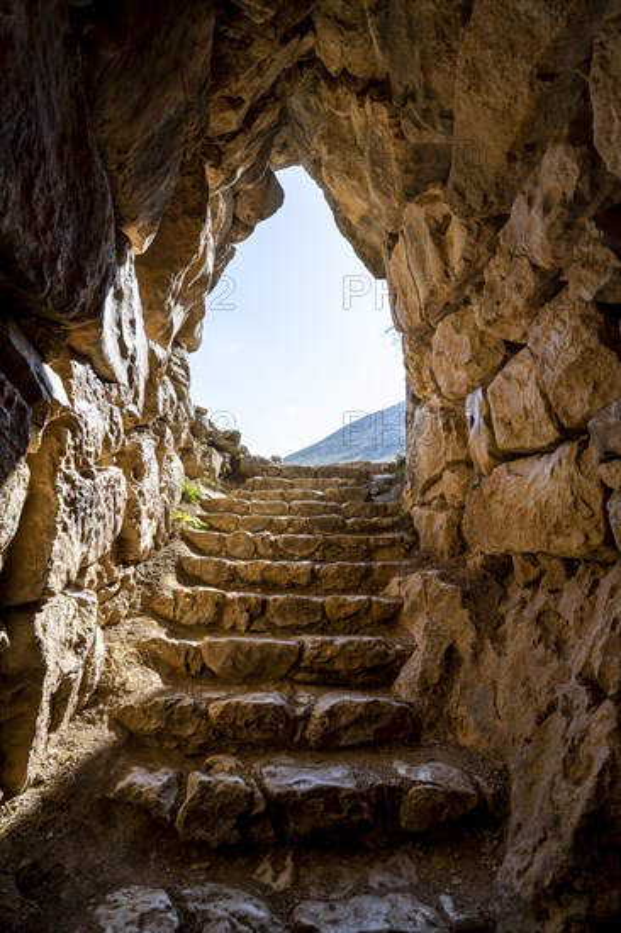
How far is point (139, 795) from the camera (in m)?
2.158
